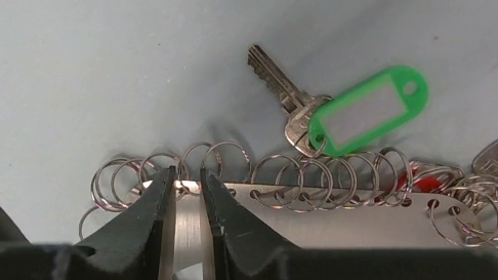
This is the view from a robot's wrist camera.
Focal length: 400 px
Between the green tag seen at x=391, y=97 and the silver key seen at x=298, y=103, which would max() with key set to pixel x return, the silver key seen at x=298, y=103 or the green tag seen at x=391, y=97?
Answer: the green tag
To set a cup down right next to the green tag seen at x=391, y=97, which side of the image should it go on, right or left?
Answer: right
